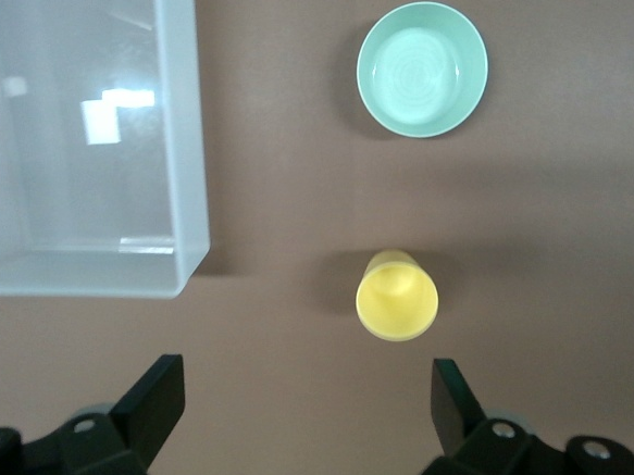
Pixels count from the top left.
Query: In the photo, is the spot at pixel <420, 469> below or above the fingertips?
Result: Below.
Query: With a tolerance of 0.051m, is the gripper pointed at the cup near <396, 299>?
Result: No.
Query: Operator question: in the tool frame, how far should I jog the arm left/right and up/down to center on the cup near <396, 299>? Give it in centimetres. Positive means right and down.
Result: 7.7, 4.9
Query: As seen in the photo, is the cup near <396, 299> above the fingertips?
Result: Yes.
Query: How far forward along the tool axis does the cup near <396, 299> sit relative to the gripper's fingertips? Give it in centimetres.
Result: 29.5
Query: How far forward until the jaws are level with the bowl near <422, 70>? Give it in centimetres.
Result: 27.7
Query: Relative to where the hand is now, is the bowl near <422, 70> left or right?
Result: right
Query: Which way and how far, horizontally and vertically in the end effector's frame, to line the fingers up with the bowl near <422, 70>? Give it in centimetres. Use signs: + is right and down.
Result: 9.8, -19.2
